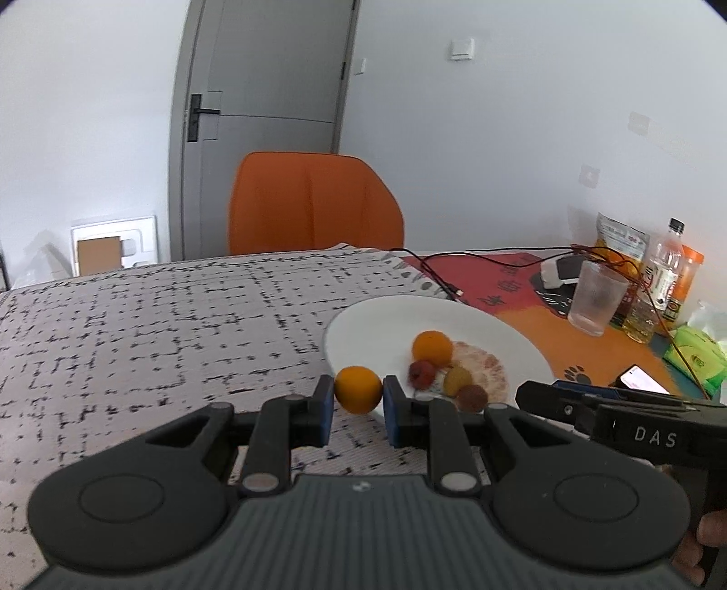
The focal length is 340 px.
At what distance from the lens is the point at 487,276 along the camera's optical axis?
0.592 metres

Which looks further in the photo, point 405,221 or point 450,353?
point 405,221

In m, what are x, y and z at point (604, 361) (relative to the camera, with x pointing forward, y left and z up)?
(0.372, -0.336, -0.080)

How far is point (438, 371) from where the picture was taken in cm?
28.6

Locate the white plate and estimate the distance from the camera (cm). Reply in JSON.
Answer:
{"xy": [363, 327], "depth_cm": 31.5}

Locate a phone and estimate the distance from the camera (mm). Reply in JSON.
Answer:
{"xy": [642, 379], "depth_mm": 315}

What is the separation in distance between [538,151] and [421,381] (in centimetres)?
80.9

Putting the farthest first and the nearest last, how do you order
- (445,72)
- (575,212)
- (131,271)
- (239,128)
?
(239,128), (445,72), (575,212), (131,271)

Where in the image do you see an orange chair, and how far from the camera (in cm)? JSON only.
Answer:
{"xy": [314, 204], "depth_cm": 81.4}

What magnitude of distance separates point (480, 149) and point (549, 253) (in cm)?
39.9

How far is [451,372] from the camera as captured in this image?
0.881 ft

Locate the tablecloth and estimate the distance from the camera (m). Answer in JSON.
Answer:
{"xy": [159, 327], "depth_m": 0.299}

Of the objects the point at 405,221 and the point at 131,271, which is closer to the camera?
the point at 131,271

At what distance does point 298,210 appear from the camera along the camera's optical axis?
78.0 cm

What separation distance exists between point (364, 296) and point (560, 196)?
65.6 centimetres

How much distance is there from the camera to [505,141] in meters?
0.845

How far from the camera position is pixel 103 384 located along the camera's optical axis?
214mm

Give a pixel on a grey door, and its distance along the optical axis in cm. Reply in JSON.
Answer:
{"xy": [272, 76], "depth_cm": 132.7}

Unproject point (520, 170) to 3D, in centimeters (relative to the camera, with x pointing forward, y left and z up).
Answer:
(82.6, -45.1, 37.5)

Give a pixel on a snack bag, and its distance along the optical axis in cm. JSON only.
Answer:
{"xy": [620, 236], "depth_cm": 56.2}

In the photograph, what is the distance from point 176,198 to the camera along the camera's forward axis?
138.0 centimetres

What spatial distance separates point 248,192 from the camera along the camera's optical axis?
0.663 meters

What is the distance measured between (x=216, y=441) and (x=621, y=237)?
79.3 centimetres
